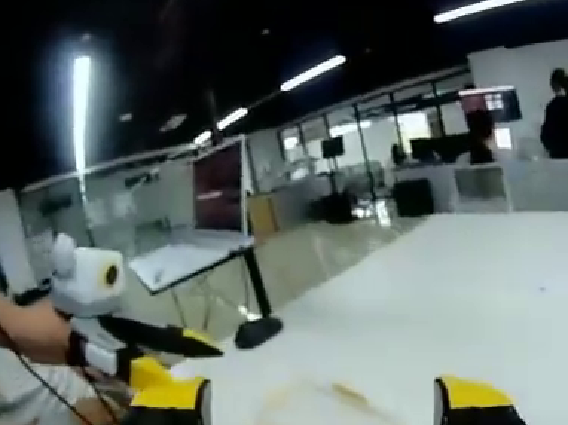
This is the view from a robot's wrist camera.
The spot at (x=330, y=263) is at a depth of 10.5 feet.
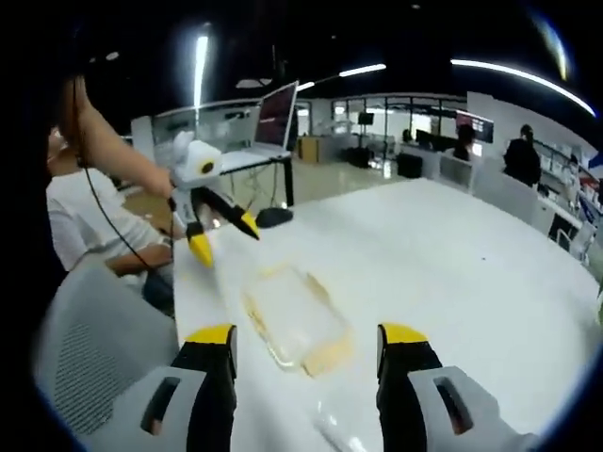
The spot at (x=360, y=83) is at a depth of 13.3 feet.
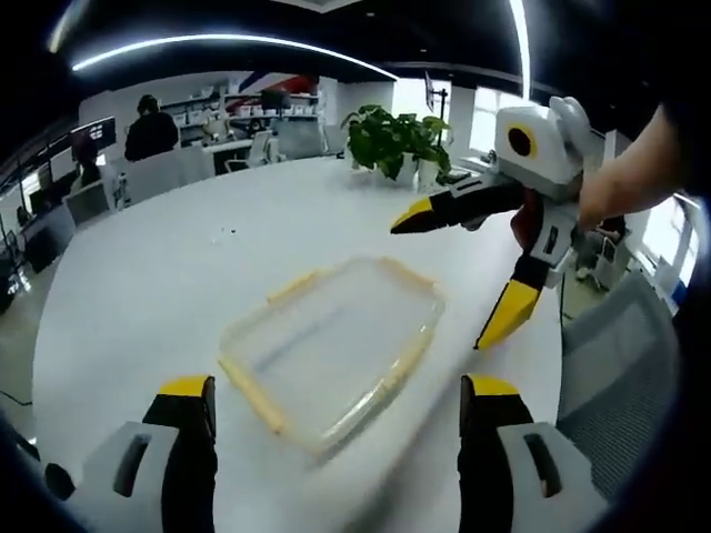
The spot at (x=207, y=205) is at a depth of 1.8 feet.
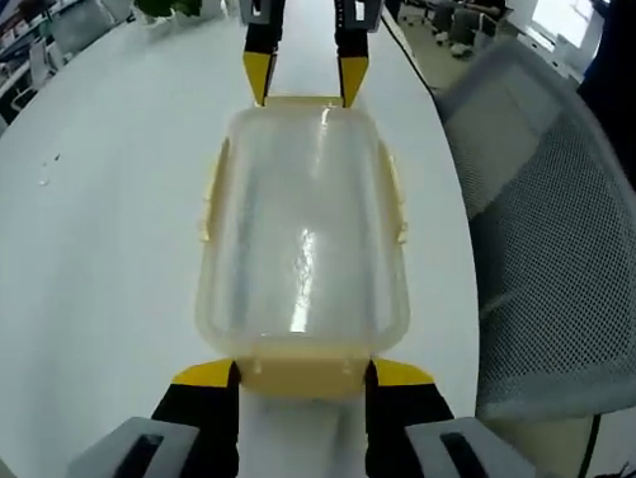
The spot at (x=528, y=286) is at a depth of 0.6 feet.
